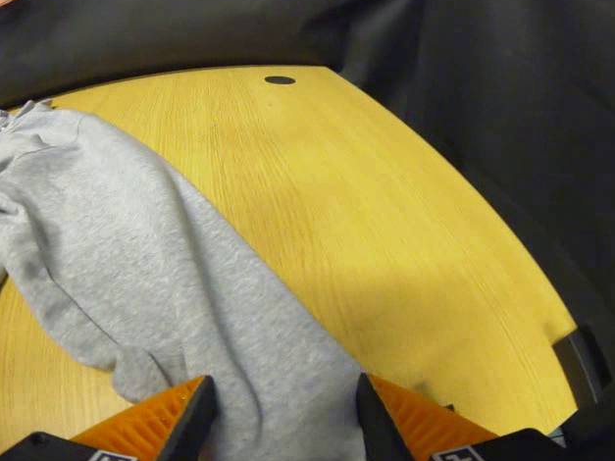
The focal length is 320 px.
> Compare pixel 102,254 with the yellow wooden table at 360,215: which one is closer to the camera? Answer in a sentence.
Pixel 102,254 is nearer.
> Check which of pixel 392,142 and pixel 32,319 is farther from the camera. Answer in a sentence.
Pixel 392,142 sits farther back.
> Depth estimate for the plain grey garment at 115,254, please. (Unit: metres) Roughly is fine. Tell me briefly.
0.19 m, roughly.
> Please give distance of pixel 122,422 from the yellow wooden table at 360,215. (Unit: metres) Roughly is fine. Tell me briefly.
Around 0.24 m, point to point.
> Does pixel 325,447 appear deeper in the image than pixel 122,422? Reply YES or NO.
YES.
